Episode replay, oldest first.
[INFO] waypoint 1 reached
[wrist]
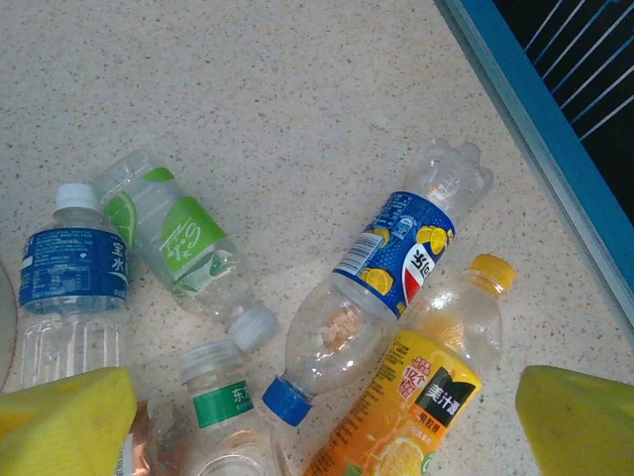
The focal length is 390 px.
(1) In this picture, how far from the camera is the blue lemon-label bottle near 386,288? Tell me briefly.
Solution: Close to 25.0 cm.
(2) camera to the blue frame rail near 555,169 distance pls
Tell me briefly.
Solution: Around 36.3 cm.
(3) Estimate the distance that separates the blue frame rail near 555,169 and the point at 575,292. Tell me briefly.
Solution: Estimated: 12.2 cm.
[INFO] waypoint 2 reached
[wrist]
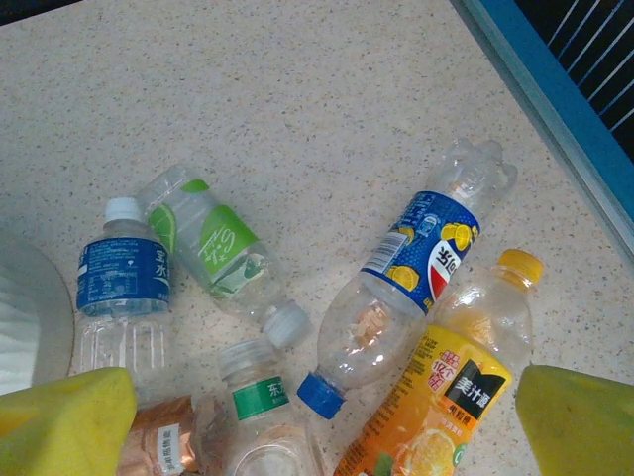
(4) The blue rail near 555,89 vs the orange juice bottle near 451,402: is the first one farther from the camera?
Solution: yes
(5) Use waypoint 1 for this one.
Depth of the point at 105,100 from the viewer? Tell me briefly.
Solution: It's about 35.4 cm away.
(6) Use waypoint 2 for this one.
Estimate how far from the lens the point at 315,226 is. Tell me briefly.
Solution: Approximately 33.7 cm.
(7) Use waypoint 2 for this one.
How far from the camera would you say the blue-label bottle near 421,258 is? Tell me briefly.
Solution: About 26.2 cm from the camera.
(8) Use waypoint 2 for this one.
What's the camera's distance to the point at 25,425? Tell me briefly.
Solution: The camera is 6.5 cm from the point at 25,425.
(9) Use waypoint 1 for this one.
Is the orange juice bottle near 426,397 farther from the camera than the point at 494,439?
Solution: no
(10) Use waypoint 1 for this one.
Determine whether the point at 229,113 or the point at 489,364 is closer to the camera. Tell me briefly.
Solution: It looks like the point at 489,364 is nearer.
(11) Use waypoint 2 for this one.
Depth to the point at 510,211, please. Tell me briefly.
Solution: 32.9 cm, roughly.
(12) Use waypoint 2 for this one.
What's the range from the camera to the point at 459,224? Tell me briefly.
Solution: Close to 27.1 cm.
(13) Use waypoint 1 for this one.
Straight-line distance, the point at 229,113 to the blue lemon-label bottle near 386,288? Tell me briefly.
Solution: approx 21.9 cm
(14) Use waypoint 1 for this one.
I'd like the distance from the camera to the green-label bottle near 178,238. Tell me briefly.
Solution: Its depth is about 25.5 cm.
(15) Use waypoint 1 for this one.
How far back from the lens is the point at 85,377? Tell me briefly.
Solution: 8.3 cm.
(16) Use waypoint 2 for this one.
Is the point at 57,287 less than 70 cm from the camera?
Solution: yes
